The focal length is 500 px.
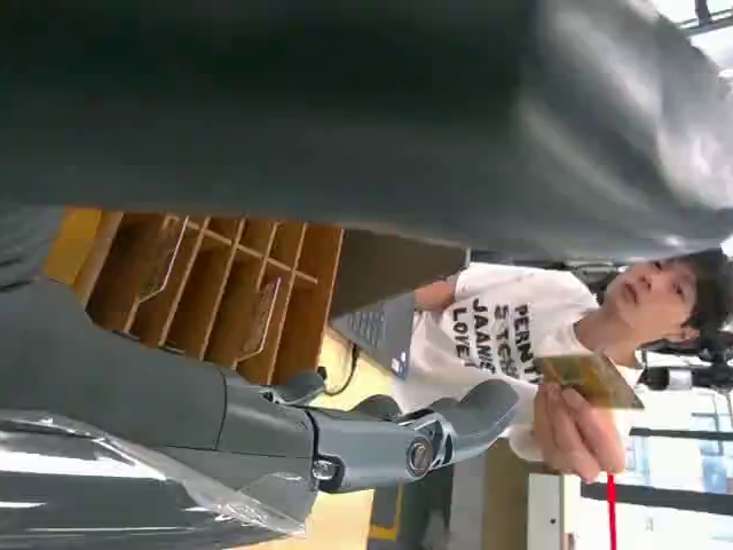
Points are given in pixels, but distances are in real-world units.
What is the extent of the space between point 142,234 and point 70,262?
5.0 cm

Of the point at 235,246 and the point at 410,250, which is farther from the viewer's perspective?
the point at 410,250

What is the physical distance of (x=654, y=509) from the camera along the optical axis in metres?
4.18

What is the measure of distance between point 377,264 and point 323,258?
12.5 cm

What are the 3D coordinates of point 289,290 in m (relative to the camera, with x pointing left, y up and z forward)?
(0.060, -0.012, 0.388)

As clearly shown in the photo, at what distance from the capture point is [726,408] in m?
4.24

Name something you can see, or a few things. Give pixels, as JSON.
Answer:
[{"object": "thin gold-coloured card", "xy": [589, 378]}]

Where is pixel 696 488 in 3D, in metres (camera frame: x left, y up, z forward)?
(-2.787, -1.803, 4.107)

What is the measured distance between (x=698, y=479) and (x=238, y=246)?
5061 mm

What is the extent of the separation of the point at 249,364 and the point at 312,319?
0.200 ft

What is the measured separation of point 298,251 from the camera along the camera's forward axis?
40.2cm

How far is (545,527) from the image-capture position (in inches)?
87.43

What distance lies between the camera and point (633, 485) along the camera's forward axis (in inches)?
170.82

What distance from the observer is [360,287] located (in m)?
0.55

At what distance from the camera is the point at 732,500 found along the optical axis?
3.96 meters

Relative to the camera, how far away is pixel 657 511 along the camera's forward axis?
4164 millimetres
